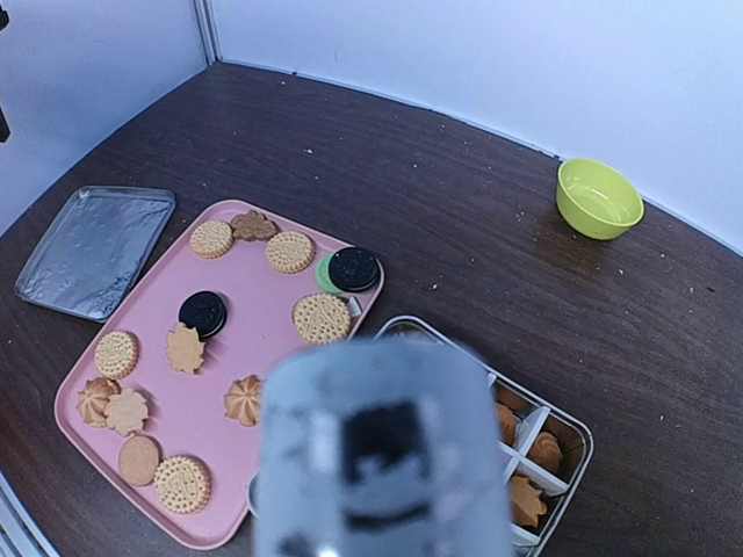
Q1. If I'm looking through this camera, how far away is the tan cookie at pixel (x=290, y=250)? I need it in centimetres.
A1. roughly 38.0 centimetres

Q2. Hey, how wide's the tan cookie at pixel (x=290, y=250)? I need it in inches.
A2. roughly 1.9 inches

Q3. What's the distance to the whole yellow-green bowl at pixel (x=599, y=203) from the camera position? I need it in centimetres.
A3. roughly 43.7 centimetres

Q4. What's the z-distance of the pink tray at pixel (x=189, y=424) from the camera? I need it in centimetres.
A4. roughly 28.6 centimetres

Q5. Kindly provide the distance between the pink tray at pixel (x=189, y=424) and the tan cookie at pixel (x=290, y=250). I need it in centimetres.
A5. roughly 18.9 centimetres

